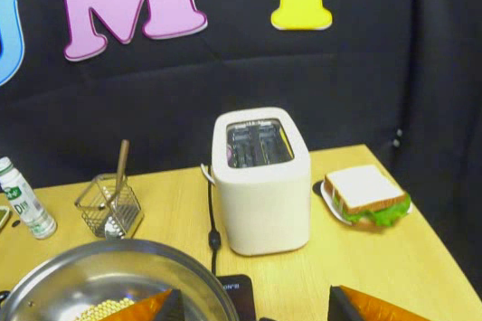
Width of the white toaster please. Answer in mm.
112
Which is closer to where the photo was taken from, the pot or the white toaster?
pot
